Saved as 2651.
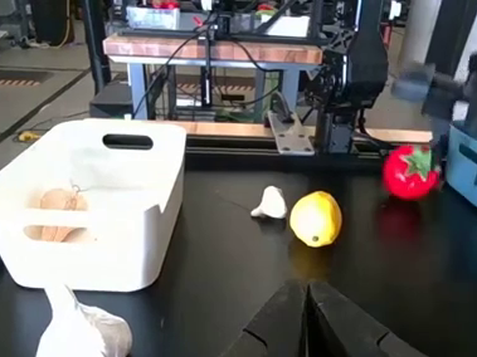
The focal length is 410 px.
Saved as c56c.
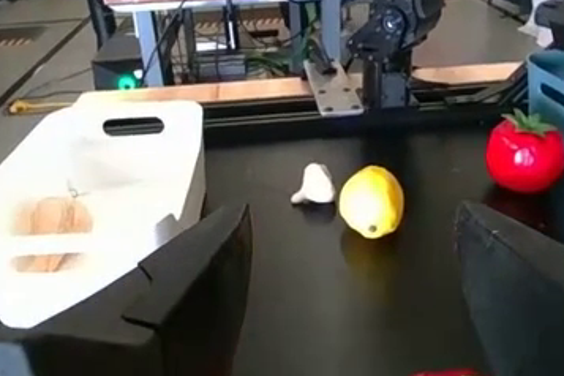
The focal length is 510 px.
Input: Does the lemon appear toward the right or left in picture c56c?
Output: right
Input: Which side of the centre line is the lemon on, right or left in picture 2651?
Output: right
